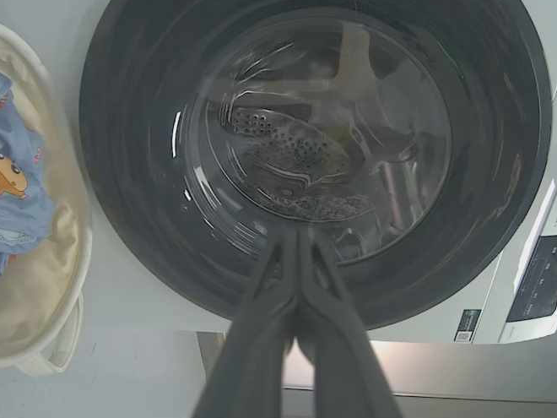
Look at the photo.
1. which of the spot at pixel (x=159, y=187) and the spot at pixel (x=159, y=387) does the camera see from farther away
The spot at pixel (x=159, y=387)
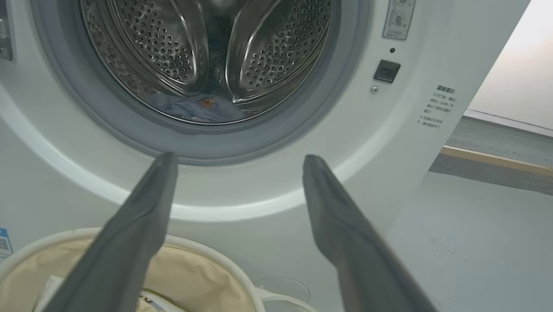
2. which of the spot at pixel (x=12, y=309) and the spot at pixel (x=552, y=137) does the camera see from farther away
The spot at pixel (x=552, y=137)
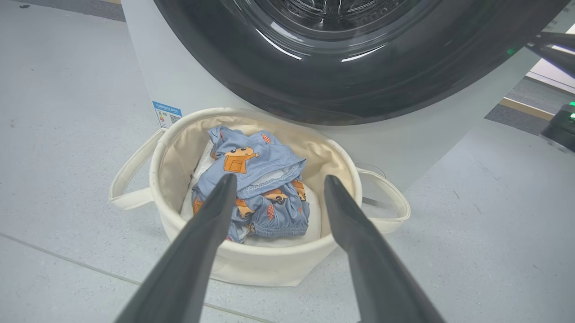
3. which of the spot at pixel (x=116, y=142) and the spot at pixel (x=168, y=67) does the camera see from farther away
The spot at pixel (x=116, y=142)
